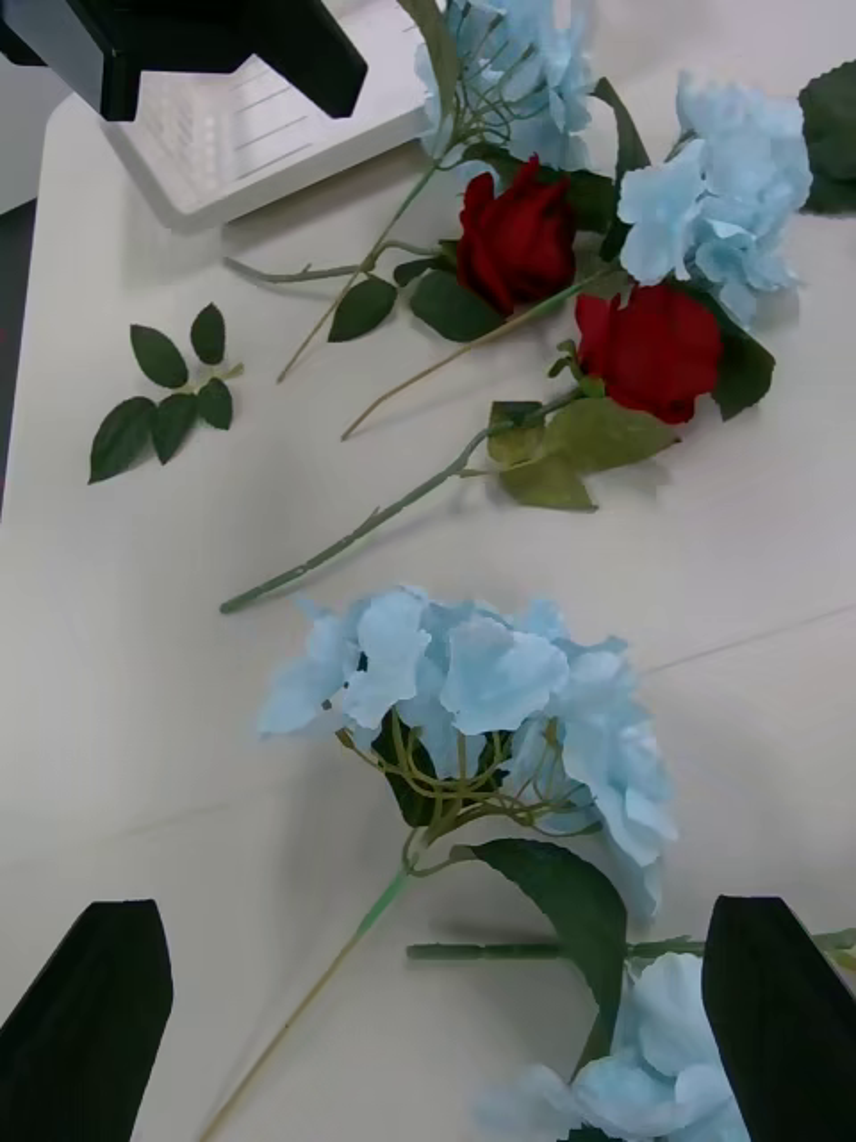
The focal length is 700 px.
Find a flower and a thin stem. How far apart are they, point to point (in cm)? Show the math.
Flower: at (660, 350), depth: about 33.5 cm
Thin stem: at (400, 878), depth: about 32.0 cm
Difference in the image plane: about 27.6 cm
Depth difference = 33.5 - 32.0 = 1.5 cm
Straight-line distance = sqrt(difference in the image plane^2 + depth difference^2) = sqrt(27.6^2 + 1.5^2) = 27.6 cm
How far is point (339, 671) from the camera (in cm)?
26.2
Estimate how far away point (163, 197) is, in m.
0.544
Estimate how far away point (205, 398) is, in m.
0.502
